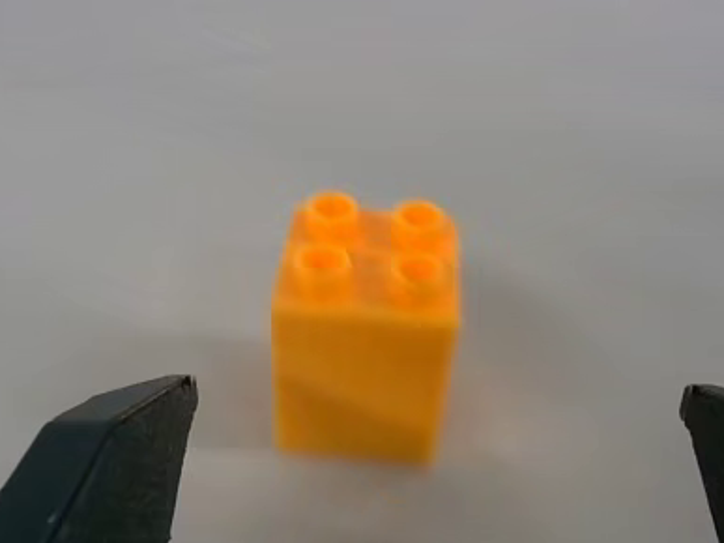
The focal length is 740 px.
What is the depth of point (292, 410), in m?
0.148
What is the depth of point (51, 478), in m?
0.067
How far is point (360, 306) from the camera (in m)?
0.132
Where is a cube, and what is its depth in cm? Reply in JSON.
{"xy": [365, 330], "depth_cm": 13.3}
